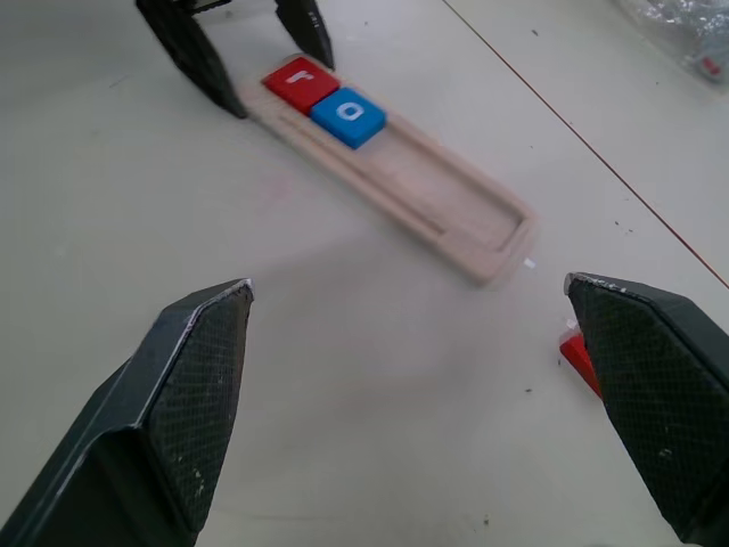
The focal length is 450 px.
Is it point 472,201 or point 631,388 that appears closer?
point 631,388

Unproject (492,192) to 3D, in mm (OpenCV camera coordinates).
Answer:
(68, -41, 229)

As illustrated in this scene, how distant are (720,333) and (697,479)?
2.1 centimetres

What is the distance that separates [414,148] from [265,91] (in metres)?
0.084

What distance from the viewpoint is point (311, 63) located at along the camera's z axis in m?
0.248

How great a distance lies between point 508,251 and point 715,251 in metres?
0.122

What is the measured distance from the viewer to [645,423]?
0.074m

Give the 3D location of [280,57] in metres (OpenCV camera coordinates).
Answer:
(-0.044, -0.121, 0.250)

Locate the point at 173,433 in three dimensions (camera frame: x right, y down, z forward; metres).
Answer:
(-0.026, 0.023, 0.063)

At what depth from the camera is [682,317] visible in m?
0.070

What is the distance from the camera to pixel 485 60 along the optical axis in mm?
288

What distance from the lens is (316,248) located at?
0.196 metres

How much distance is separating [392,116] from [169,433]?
214 millimetres

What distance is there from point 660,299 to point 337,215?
14.9 centimetres

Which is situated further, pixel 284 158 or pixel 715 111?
pixel 715 111

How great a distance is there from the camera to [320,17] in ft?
0.817

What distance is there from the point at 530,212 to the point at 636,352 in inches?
6.47

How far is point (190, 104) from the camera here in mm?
221

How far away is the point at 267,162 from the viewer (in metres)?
0.213

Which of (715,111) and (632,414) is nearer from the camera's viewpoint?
(632,414)

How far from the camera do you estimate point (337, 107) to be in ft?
0.769

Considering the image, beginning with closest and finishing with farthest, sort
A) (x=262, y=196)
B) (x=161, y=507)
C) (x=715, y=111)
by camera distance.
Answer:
1. (x=161, y=507)
2. (x=262, y=196)
3. (x=715, y=111)

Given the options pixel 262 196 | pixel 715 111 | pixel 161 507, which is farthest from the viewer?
pixel 715 111
